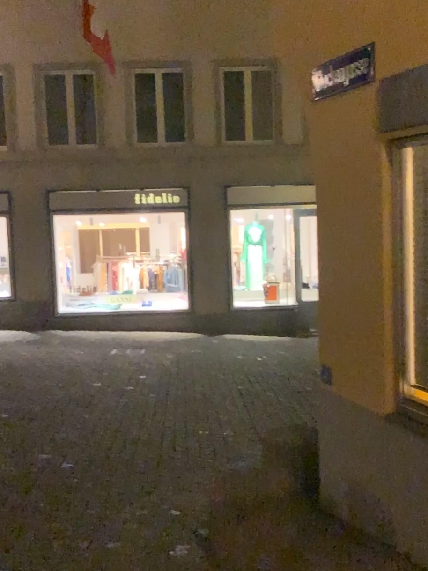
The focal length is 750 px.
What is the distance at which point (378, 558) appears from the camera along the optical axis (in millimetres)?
4039

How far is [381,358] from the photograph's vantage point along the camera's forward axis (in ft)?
13.7

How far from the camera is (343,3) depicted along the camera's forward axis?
172 inches

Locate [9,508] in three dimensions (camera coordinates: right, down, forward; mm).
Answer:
(-1355, 1484, 5109)

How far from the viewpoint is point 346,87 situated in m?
4.43

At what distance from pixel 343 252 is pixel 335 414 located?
40.9 inches

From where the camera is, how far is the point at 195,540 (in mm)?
4446

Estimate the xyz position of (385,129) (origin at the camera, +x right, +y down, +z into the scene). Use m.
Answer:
(0.93, -0.85, 4.02)

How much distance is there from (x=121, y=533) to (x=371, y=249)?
2.30 metres

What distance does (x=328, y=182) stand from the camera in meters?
4.69

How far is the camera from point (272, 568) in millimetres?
3974

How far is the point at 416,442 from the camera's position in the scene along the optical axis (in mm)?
3875

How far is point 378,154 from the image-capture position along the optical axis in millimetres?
4056

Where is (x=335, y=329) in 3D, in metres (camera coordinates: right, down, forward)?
(0.78, 0.28, 4.77)
